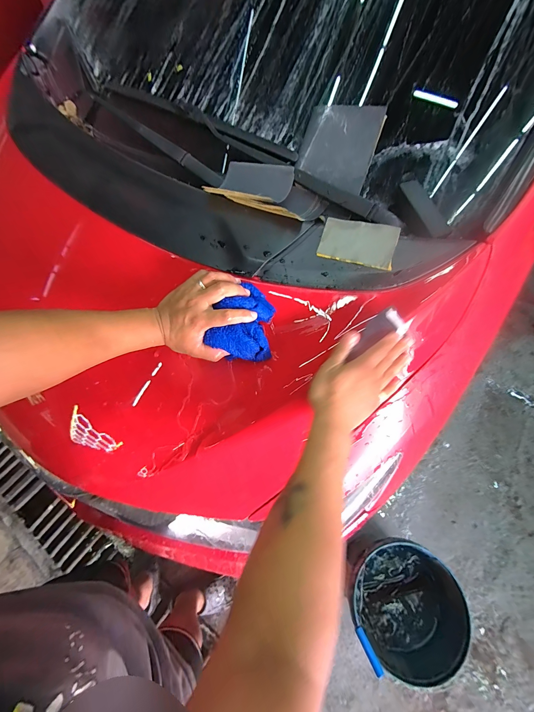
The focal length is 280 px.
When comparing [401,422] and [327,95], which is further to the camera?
[327,95]

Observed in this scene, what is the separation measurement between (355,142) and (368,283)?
0.28 metres

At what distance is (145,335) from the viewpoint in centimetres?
40.7

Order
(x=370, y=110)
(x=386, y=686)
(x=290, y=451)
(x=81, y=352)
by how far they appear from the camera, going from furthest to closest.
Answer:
(x=386, y=686) → (x=370, y=110) → (x=290, y=451) → (x=81, y=352)

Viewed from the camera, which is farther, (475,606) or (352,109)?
(475,606)

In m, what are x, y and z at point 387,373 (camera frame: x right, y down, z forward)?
(0.179, 0.027, 0.408)

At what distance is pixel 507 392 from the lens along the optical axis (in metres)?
1.36

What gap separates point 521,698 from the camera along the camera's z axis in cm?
90.8

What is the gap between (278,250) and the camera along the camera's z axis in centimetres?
47.0

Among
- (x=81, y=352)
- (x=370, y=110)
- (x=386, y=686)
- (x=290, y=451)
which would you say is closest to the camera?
(x=81, y=352)

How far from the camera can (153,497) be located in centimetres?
49.3

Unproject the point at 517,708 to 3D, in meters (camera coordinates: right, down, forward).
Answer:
(0.818, 1.150, 0.899)

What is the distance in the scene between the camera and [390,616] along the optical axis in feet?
2.81

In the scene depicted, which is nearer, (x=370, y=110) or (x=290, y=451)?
(x=290, y=451)

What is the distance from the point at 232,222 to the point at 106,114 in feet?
1.90

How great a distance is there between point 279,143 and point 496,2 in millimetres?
405

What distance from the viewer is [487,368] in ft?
4.67

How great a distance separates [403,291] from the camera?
0.43 metres

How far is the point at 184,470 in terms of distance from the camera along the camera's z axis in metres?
0.47

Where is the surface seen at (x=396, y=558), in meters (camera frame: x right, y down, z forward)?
(0.429, 0.674, 0.916)

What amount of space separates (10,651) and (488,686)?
1443 mm

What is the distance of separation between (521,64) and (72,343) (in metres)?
0.79

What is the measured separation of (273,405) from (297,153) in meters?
0.49
